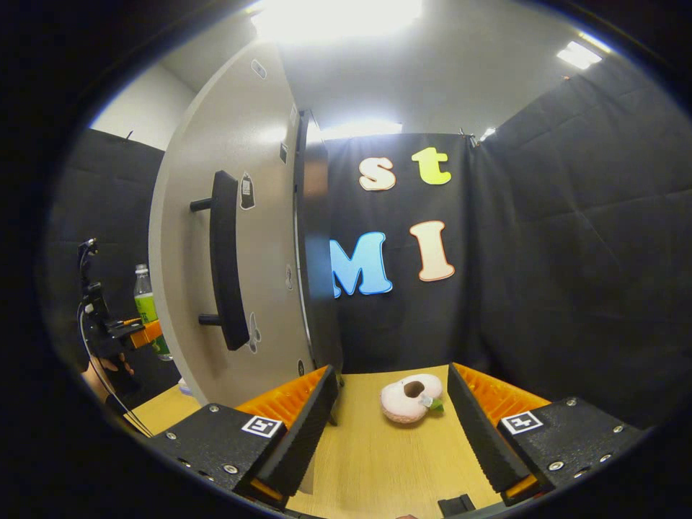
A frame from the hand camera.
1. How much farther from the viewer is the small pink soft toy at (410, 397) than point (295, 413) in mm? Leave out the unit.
402
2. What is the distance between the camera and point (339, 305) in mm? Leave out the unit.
970
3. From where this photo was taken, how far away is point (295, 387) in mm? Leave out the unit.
115
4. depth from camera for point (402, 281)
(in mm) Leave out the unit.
939
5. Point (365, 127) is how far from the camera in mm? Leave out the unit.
2154
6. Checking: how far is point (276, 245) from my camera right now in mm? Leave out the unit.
353
